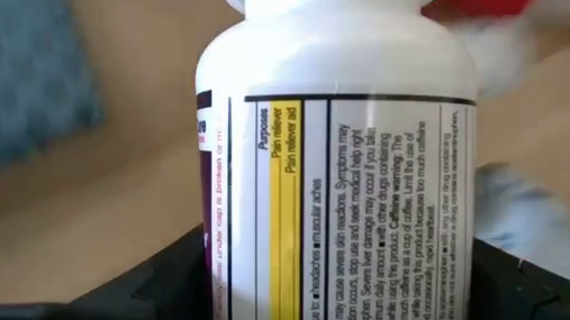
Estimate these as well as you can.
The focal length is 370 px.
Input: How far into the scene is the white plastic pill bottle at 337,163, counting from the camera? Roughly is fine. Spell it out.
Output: sixty-five millimetres
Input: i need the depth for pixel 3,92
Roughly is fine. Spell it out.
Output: one hundred ninety-three millimetres
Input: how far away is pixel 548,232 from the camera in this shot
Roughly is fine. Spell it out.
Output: one hundred ninety-eight millimetres
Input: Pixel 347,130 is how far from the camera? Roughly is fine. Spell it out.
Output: sixty-five millimetres
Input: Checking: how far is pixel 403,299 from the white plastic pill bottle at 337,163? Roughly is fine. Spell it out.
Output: twenty-eight millimetres
